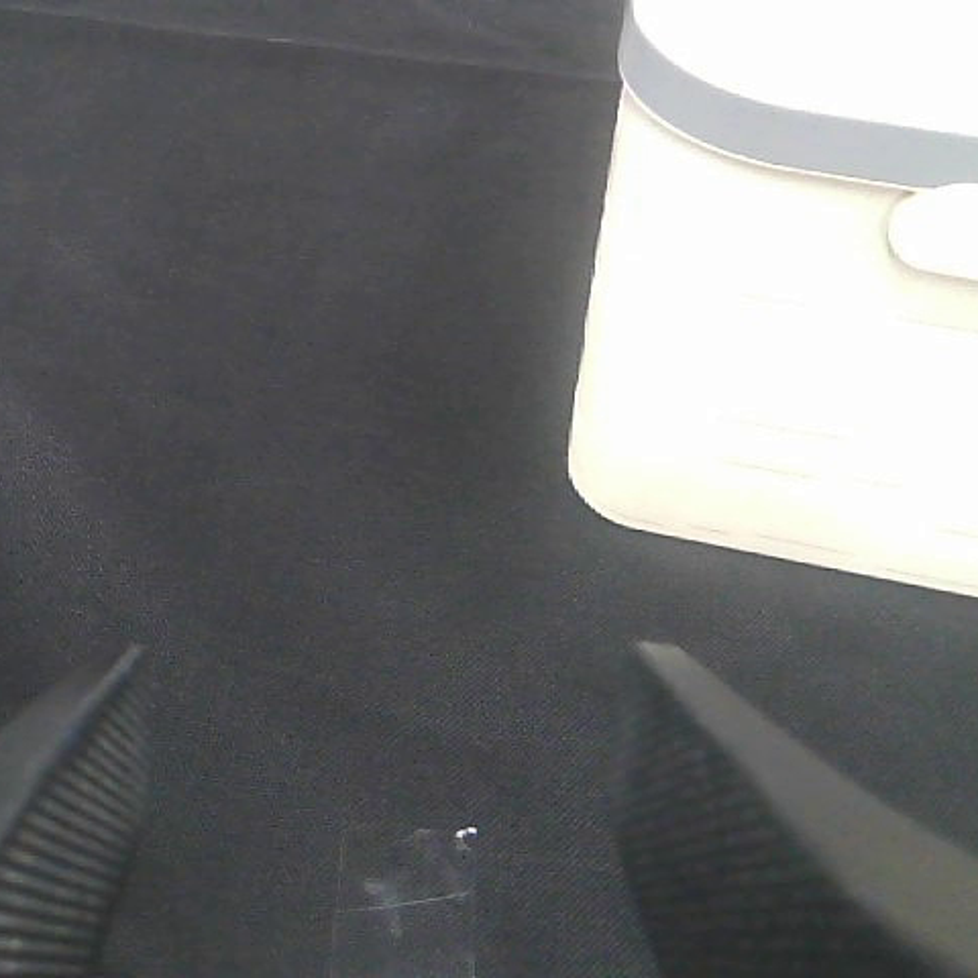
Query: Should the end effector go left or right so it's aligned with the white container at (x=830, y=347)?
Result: Should be right.
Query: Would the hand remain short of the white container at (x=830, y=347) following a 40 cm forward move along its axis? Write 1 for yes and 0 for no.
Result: 0
